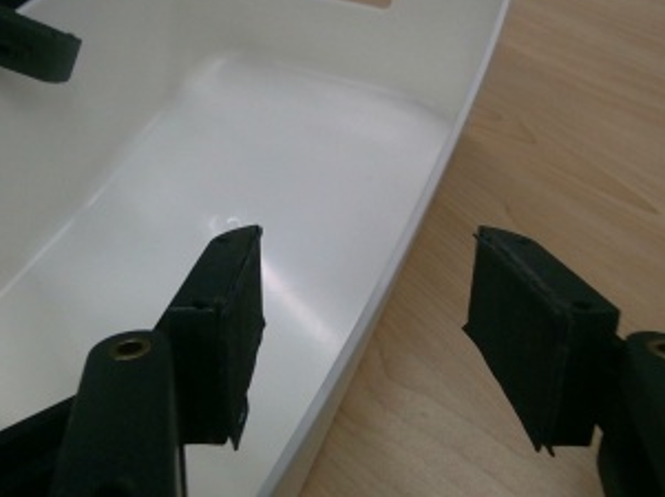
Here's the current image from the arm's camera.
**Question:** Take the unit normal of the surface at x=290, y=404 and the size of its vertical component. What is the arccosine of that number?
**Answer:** Approximately 1 deg.

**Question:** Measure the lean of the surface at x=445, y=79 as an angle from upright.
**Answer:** Approximately 13 deg.

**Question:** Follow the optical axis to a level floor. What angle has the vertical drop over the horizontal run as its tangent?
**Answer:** Approximately 58 deg.

